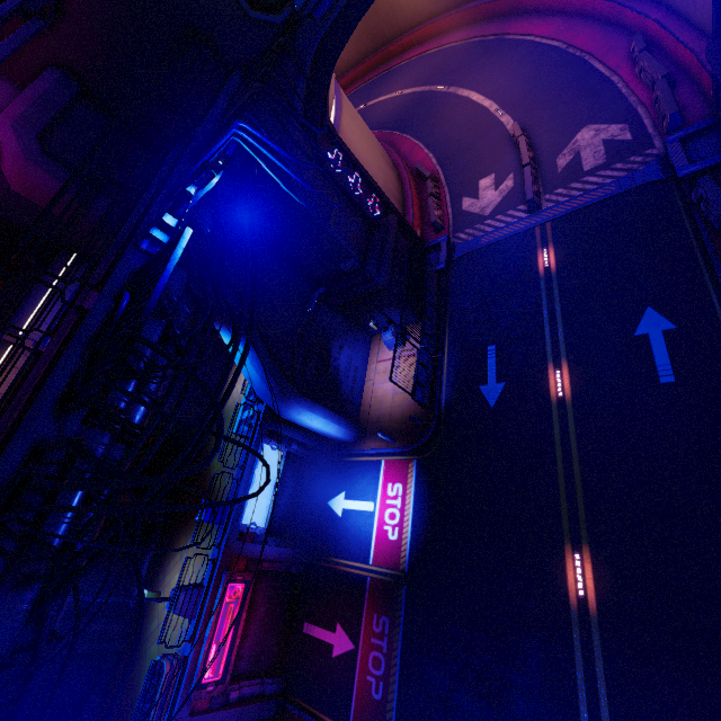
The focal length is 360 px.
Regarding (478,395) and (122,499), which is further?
(122,499)

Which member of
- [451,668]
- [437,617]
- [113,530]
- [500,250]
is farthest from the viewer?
[500,250]

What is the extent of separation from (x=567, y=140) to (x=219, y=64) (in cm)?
1732

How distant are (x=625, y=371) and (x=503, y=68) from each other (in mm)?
25042

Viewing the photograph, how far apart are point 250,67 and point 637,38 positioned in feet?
63.3

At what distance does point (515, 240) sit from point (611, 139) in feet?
20.0

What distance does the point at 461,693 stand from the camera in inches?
439

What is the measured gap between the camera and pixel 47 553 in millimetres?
6129

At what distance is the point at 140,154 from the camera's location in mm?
11430

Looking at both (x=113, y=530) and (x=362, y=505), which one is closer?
(x=113, y=530)

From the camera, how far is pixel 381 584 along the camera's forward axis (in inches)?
565

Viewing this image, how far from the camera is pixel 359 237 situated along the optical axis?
16.9m

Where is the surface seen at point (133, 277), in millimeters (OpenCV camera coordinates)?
(-4297, -1567, 6824)

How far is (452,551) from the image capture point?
1320 centimetres

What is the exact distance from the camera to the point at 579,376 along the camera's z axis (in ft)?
42.9

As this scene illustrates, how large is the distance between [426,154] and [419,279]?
14079mm

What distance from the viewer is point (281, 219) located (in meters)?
15.0

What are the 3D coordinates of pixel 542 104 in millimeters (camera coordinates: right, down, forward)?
(10669, -15030, 21141)

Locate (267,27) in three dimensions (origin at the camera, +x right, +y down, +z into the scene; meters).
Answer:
(-2.41, -8.64, 9.36)

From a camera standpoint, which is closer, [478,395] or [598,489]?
[598,489]

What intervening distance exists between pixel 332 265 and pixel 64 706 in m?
21.3

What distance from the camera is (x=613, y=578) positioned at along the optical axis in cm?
1012

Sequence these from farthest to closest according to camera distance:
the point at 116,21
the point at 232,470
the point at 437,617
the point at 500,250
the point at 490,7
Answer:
the point at 490,7 > the point at 500,250 > the point at 232,470 > the point at 437,617 > the point at 116,21
